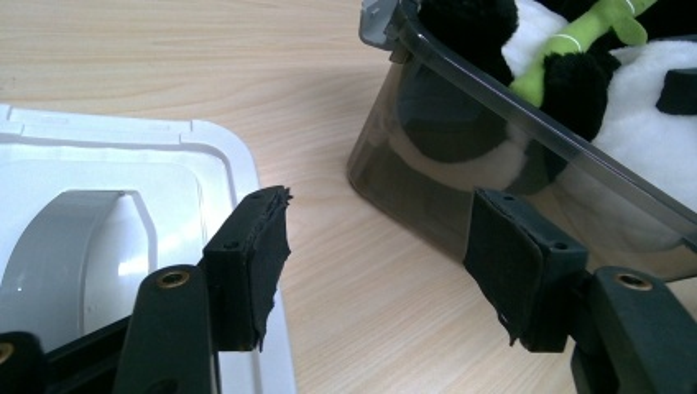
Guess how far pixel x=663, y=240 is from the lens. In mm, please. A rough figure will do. 180 mm
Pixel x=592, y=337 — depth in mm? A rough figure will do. 65 mm
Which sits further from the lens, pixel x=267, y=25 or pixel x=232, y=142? pixel x=267, y=25
